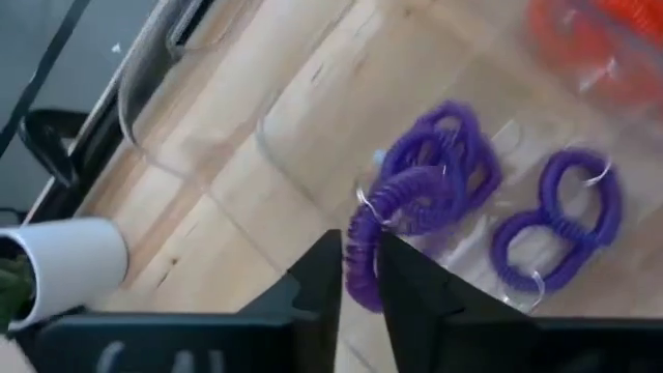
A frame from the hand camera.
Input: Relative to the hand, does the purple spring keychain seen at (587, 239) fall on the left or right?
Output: I'm going with right.
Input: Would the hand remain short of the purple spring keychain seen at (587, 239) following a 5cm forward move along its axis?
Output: Yes.
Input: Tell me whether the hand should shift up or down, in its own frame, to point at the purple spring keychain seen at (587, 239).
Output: You'd move down.
